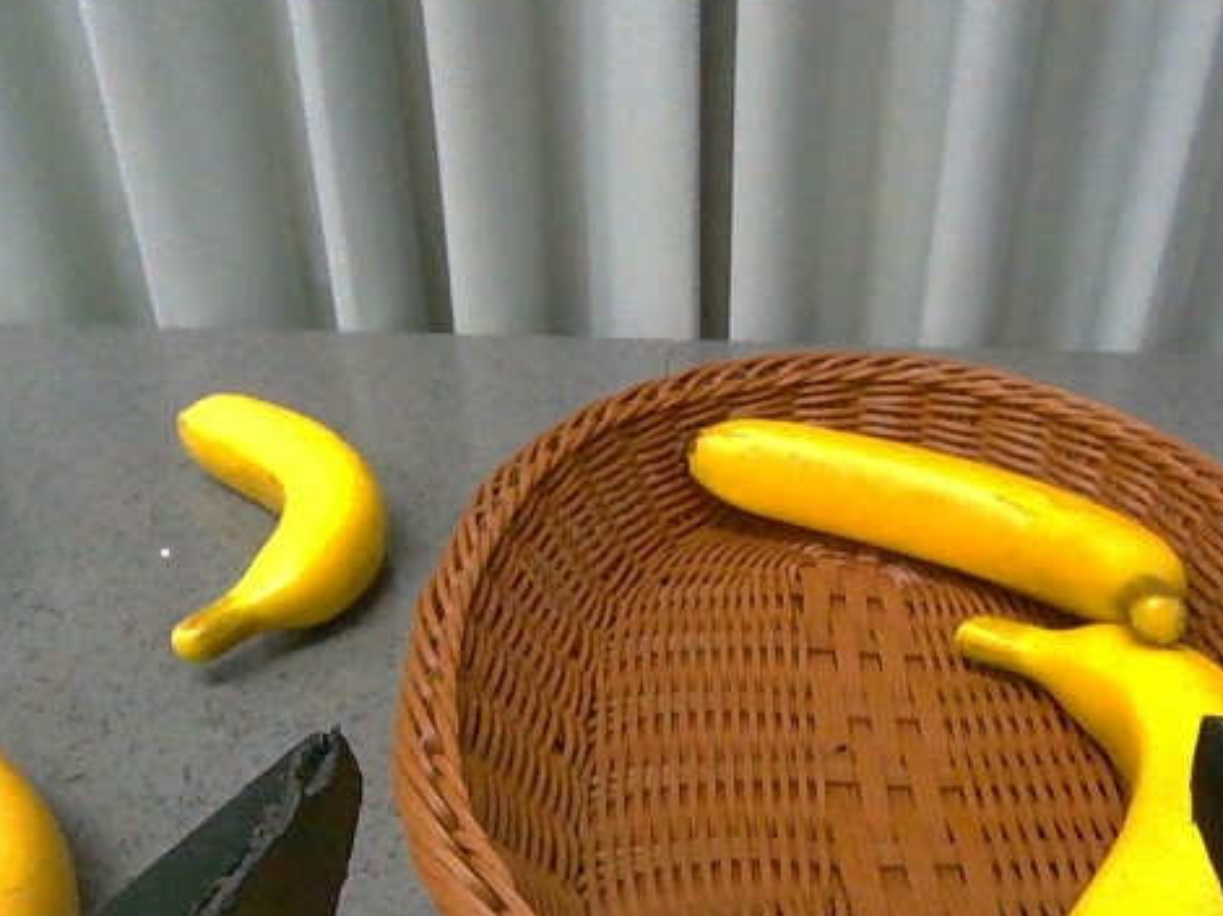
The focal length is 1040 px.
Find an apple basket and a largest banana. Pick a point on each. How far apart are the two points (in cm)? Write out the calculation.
Apple basket: at (753, 844), depth ~ 27.9 cm
Largest banana: at (966, 516), depth ~ 36.2 cm
Gap across the image ~ 12.1 cm
Depth gap = 36.2 - 27.9 = 8.3 cm
Distance = sqrt(gap across the image**2 + depth gap**2) = sqrt(12.1**2 + 8.3**2) = 14.7 cm
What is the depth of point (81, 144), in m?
0.643
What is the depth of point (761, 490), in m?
0.394
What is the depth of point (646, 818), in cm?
28.7
